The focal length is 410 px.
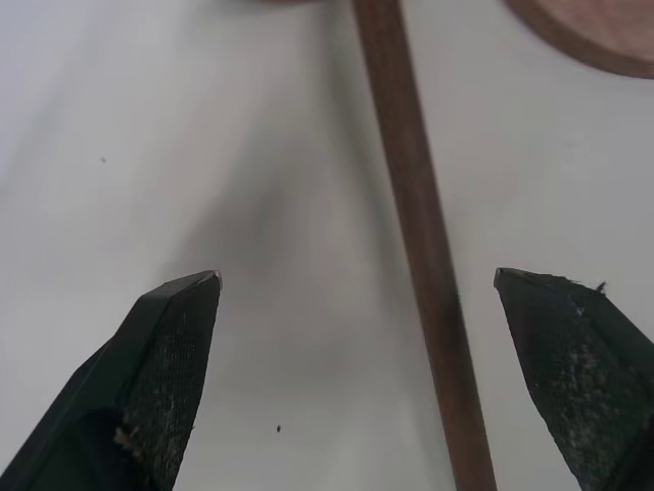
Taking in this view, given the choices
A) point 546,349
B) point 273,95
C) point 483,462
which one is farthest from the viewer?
point 273,95

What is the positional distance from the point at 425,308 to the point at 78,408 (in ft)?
0.28

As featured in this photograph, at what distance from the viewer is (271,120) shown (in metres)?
0.14

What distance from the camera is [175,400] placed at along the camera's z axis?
7.3cm

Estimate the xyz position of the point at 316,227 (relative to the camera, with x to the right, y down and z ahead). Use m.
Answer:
(-0.004, -0.007, 0.146)

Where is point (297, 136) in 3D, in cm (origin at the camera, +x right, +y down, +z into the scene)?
(-1.1, -4.0, 14.4)

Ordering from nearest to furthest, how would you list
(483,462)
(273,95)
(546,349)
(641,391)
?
(641,391) < (546,349) < (483,462) < (273,95)

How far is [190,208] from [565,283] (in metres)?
0.12

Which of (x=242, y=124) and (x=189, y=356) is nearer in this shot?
(x=189, y=356)

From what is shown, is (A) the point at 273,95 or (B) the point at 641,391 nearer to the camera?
(B) the point at 641,391

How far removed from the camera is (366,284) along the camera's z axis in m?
0.14

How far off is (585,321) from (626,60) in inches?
4.59

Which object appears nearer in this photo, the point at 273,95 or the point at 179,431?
the point at 179,431

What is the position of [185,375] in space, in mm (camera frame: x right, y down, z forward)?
(-28, 25, 79)

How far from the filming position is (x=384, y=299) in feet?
0.47

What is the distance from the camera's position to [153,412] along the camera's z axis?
65mm

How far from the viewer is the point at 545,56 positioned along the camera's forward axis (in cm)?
14.3

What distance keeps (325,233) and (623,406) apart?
0.331ft

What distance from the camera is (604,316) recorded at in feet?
0.23

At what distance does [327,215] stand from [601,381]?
9.8cm

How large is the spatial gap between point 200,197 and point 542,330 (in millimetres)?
116

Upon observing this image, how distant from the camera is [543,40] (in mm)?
137

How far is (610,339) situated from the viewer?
65 mm
